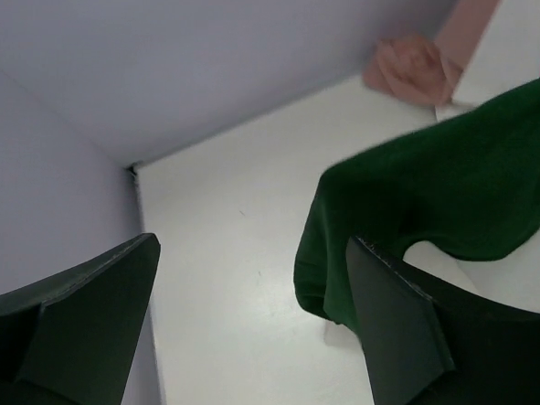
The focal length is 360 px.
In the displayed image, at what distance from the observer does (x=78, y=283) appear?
0.090m

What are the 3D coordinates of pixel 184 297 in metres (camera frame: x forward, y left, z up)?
(0.601, 0.145, -0.161)

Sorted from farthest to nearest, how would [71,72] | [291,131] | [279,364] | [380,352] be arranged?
[291,131], [71,72], [279,364], [380,352]

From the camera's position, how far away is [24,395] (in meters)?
0.070

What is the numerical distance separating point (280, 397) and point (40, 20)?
2.032 feet

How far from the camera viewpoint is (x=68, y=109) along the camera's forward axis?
0.613m

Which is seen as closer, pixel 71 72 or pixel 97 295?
pixel 97 295

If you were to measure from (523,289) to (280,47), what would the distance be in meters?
0.524

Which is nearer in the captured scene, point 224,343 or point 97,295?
point 97,295

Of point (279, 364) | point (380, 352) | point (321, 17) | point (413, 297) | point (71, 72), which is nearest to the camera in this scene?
point (413, 297)

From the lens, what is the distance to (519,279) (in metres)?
0.477

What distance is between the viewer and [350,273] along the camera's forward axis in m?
0.142

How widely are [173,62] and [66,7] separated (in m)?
0.168

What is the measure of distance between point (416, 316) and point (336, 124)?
610 millimetres

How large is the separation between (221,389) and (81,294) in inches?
19.91

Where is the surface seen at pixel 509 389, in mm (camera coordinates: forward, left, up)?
(57, -38, -29)

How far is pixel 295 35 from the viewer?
2.022 feet

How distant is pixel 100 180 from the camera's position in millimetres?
665

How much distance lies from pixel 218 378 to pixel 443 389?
0.525 meters

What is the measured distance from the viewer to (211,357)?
0.548 meters

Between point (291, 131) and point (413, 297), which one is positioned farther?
point (291, 131)

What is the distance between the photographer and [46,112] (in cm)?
58.3

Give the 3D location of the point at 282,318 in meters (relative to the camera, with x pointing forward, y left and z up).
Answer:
(0.543, -0.019, -0.176)
